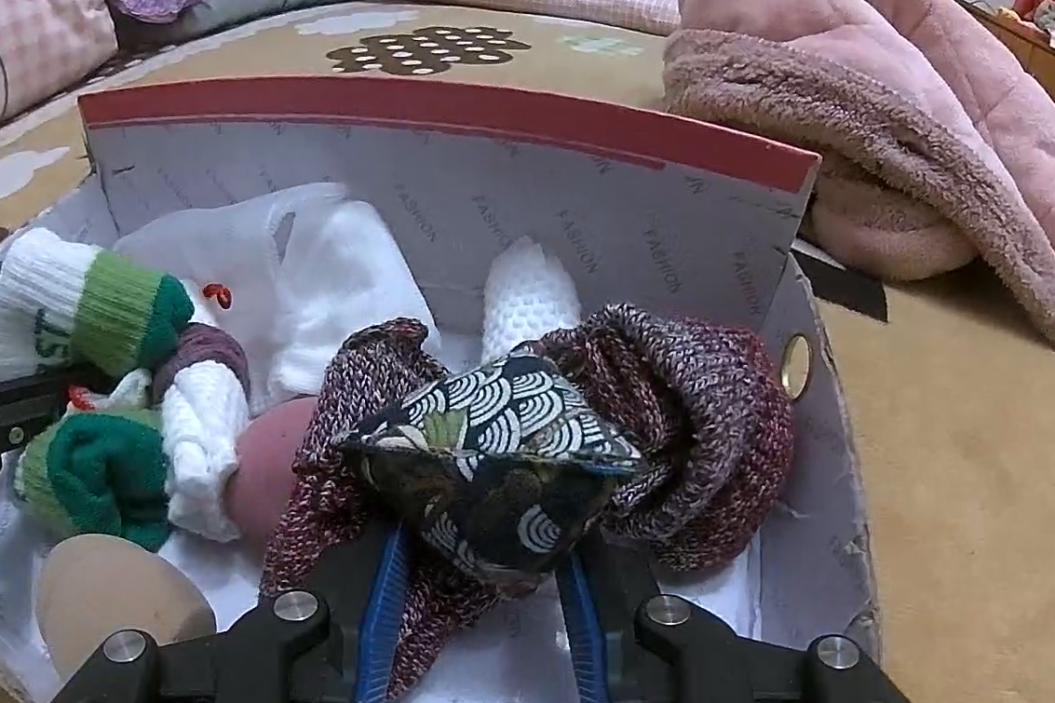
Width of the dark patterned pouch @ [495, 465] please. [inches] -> 1.4 inches
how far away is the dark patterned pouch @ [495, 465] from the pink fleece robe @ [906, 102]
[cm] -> 28.5 centimetres
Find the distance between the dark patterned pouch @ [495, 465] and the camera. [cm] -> 8.3 centimetres
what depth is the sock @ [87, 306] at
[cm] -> 12.3 centimetres
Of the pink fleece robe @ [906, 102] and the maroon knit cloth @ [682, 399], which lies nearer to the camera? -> The maroon knit cloth
